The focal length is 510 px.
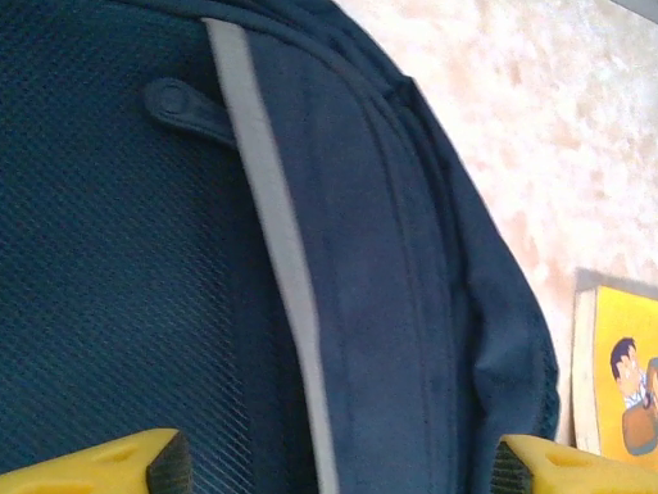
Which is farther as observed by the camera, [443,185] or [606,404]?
[606,404]

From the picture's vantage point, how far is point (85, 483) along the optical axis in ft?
0.23

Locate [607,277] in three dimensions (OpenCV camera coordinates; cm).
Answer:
(21.1, 2.3, 37.7)

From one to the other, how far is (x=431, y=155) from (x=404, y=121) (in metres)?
0.02

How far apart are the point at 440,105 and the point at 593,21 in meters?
0.20

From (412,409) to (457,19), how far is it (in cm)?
23.6

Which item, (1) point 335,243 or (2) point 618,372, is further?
(2) point 618,372

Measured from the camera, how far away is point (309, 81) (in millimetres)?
153

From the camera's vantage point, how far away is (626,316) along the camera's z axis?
0.36 m

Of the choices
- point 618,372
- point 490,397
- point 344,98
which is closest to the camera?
point 344,98

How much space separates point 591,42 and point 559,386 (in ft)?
0.86

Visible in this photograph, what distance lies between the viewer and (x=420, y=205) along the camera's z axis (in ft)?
0.59

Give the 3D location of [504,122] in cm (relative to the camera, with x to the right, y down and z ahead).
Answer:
(11.0, -7.8, 31.8)

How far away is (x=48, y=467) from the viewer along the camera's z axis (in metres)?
0.07

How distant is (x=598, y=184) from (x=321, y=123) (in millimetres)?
306

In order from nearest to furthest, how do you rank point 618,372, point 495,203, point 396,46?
point 396,46 < point 495,203 < point 618,372

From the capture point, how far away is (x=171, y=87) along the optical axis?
0.14 meters

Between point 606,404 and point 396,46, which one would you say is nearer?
point 396,46

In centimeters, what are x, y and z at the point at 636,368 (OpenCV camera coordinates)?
(22.6, 8.9, 35.9)

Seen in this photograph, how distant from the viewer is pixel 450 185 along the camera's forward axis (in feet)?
0.64

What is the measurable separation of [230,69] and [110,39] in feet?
0.11

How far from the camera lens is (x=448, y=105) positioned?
289mm

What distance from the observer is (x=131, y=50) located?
0.14 metres
